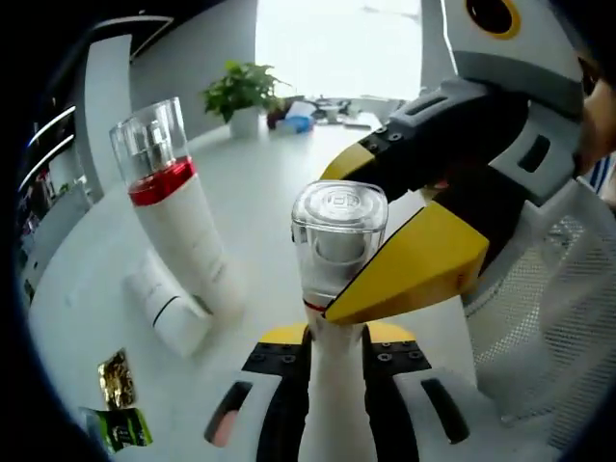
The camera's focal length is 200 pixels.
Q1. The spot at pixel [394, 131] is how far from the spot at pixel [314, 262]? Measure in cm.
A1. ~7 cm.

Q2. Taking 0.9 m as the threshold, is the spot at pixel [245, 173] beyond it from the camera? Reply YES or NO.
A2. NO.

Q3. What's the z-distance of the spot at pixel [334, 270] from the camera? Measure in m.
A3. ~0.06 m.

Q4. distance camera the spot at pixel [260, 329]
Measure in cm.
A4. ~15 cm.

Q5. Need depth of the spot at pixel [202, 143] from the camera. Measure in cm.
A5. ~84 cm.

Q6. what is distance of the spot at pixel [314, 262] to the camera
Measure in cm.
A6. ~6 cm.

